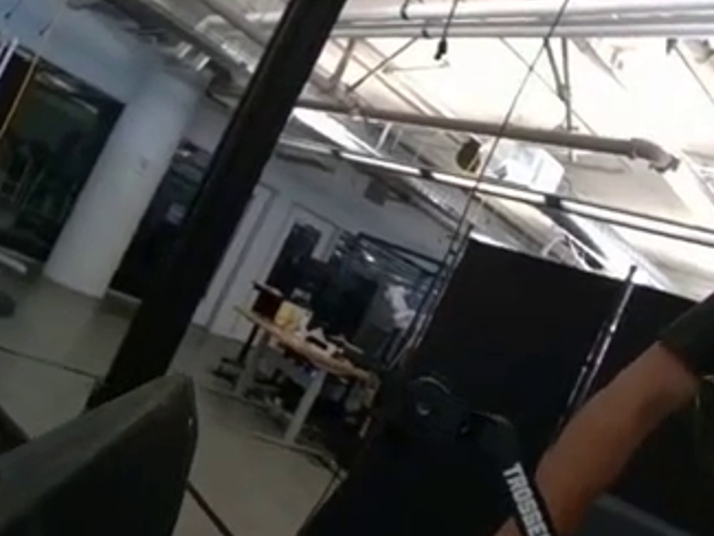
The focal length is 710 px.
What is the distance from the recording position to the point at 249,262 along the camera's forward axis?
5.477 m

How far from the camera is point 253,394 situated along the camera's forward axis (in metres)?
5.568

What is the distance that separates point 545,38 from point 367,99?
6.743 feet

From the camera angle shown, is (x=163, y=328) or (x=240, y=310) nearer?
(x=163, y=328)

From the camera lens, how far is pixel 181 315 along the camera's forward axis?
616 mm

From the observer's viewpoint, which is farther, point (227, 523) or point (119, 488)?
point (227, 523)

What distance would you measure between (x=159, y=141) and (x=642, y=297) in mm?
4165

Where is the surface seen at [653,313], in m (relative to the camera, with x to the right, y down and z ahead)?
(0.984, 0.149, 2.309)

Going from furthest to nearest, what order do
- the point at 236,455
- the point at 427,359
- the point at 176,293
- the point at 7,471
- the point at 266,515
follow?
the point at 236,455 → the point at 266,515 → the point at 427,359 → the point at 176,293 → the point at 7,471

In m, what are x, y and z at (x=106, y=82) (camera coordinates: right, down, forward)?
(-1.804, -1.340, 5.242)

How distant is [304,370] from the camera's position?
5.422 meters

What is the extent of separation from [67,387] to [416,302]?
254.3 centimetres

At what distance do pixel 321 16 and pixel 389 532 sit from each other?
217.4cm

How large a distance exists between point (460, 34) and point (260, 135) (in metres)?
3.473

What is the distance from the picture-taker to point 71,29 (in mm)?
5015

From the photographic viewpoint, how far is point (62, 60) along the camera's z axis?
5.036 metres

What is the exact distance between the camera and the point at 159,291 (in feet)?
2.002

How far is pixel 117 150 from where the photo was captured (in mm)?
5421

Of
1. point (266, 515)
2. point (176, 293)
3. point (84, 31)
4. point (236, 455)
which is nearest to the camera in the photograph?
point (176, 293)

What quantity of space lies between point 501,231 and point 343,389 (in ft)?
5.537

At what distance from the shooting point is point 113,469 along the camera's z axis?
0.262 ft

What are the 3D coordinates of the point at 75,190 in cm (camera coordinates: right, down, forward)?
(-205.9, -57.1, 532.2)

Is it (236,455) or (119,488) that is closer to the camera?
(119,488)
